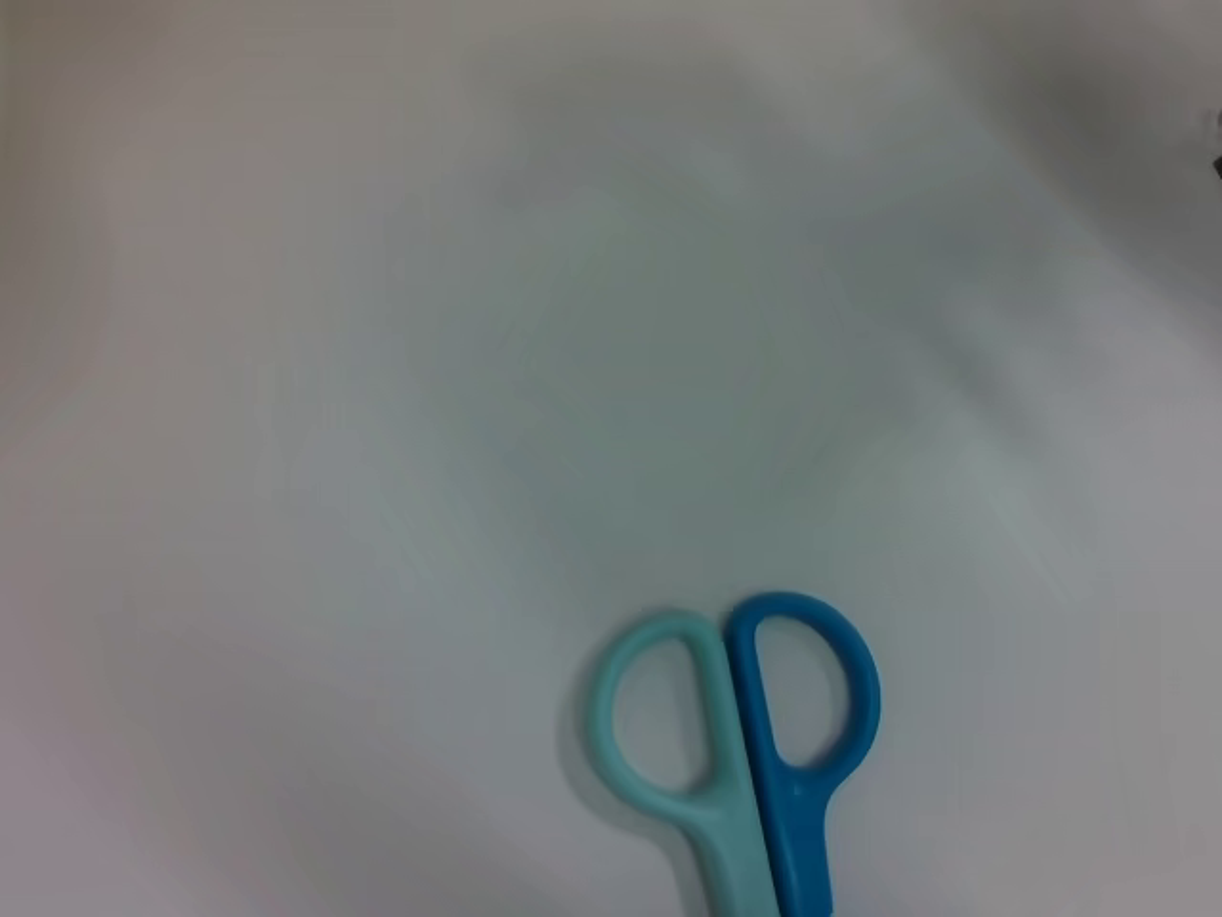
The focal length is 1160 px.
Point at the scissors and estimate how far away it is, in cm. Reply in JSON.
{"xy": [753, 822], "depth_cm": 19.8}
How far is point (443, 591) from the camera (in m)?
0.20
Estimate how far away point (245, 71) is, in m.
0.21
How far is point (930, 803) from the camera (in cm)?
21.1
